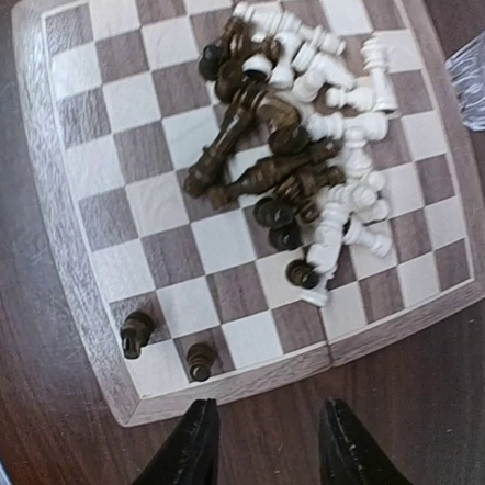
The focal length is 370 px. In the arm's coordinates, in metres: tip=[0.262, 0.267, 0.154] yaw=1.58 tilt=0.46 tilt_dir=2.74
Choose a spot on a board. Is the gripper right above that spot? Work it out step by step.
Board: pixel (132, 102)
Where the gripper would land: (228, 315)
Error right in the picture ≈ -0.054 m
Error up in the picture ≈ 0.124 m
Picture right, in the arm's axes = (cos(yaw), sin(yaw)) = (cos(1.58), sin(1.58)) = (-0.009, 1.000)
Picture up, in the arm's axes = (-sin(yaw), cos(yaw)) = (-1.000, -0.009)
Move = error right * picture right + error up * picture up = -0.054 * (-0.009, 1.000) + 0.124 * (-1.000, -0.009) = (-0.124, -0.055) m
New position = tip + move = (0.262, 0.267) + (-0.124, -0.055) = (0.138, 0.212) m
Distance to move = sqrt((-0.124)^2 + (-0.055)^2) = 0.136 m
Lined up (within 0.02 m)? 0.136 >= 0.02, so no
